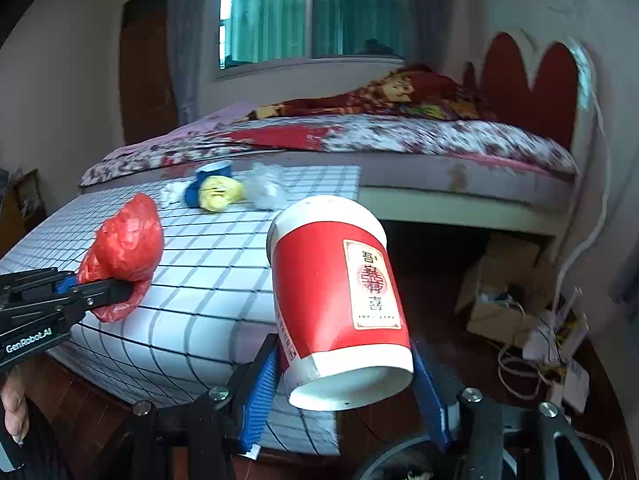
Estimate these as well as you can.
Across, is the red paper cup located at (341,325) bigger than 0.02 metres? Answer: yes
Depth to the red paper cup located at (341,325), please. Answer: That's 9.2 centimetres.
